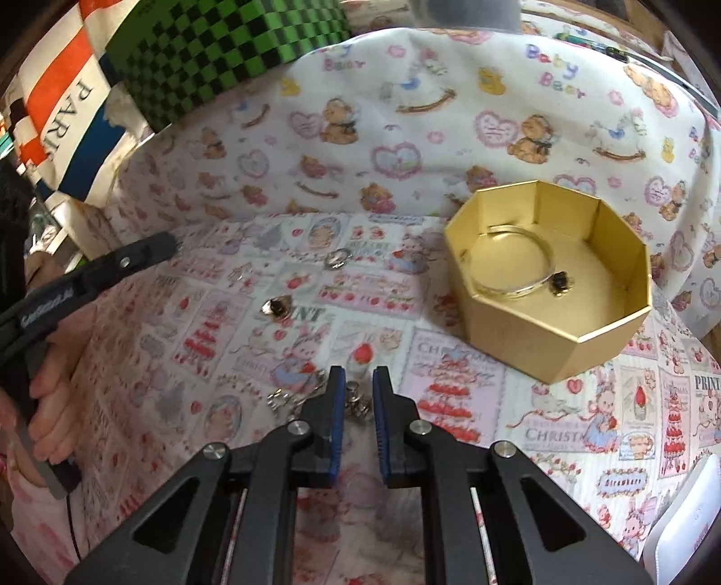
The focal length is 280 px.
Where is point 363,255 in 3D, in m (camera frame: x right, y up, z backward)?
(0.003, 0.034, -0.193)

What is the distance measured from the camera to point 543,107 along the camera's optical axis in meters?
0.10

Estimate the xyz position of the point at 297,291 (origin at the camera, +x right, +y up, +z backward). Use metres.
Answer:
(-0.043, 0.008, -0.190)

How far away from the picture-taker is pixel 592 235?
0.450 ft

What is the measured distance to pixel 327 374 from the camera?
14.5cm

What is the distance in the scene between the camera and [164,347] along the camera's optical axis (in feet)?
0.62

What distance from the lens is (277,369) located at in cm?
15.4

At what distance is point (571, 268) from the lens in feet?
0.45

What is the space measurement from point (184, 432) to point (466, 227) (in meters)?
0.22

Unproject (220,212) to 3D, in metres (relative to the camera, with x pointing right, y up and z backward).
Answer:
(-0.163, 0.107, -0.284)

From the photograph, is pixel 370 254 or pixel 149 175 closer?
pixel 370 254

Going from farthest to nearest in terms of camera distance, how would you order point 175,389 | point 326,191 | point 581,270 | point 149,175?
point 149,175 → point 326,191 → point 175,389 → point 581,270

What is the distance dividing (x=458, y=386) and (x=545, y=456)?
58 mm

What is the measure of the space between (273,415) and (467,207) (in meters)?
0.16

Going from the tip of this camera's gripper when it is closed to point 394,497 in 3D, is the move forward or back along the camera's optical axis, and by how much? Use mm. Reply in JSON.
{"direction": "back", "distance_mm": 29}

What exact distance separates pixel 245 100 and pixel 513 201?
0.21 metres

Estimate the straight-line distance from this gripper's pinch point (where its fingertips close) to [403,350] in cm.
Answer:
2.9

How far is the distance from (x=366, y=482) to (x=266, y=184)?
0.809 feet

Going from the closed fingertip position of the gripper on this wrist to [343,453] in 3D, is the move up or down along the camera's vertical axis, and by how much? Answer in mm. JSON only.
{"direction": "down", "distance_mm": 35}

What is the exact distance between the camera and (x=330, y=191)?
21.9 cm

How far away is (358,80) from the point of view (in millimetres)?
129

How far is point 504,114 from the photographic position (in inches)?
4.63

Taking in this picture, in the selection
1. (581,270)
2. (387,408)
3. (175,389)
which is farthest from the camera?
(175,389)

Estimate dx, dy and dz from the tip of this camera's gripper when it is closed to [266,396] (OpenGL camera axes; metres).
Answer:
(-0.054, -0.016, -0.016)

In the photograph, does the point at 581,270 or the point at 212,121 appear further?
the point at 212,121

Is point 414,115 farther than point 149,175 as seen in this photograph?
No

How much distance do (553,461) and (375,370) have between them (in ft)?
0.32
